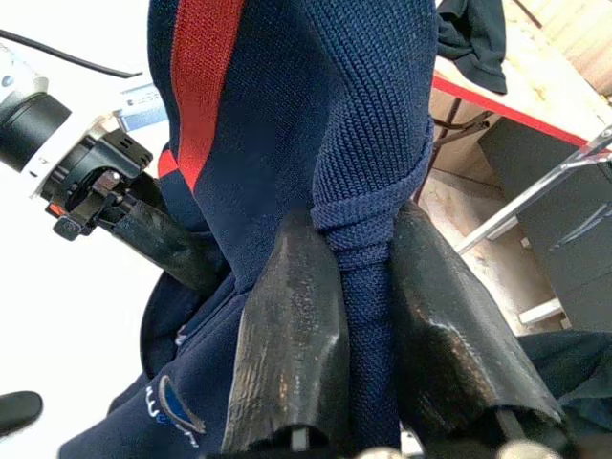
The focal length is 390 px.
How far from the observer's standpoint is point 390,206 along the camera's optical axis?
0.071m

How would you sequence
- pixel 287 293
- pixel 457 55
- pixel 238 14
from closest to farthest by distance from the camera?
pixel 287 293 < pixel 238 14 < pixel 457 55

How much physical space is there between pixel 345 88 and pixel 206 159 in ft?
0.261

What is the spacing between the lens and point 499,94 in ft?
2.359

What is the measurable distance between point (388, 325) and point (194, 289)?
7.51 inches

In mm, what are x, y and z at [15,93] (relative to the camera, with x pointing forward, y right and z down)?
(212, -161, -74)

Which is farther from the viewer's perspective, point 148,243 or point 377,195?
point 148,243

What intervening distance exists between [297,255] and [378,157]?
0.88 inches

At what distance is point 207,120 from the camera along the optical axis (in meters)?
0.120

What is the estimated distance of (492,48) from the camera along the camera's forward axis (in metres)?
0.706

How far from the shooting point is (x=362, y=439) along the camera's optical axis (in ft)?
0.206

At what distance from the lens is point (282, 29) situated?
0.289 feet

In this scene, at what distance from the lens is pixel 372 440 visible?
63 millimetres

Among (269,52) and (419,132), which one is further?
(269,52)

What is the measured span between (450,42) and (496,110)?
5.84 inches

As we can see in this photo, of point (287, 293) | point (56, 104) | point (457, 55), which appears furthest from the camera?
point (457, 55)

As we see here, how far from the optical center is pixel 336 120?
0.069 m

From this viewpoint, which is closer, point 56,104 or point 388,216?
point 388,216

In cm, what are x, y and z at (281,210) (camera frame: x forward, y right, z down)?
(12.1, -0.8, -0.5)

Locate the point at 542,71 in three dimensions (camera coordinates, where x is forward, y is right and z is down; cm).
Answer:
(92.4, 56.2, -37.3)

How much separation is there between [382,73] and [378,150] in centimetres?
1.3

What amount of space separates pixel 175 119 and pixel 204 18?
0.041 meters

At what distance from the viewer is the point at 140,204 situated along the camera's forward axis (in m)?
0.227
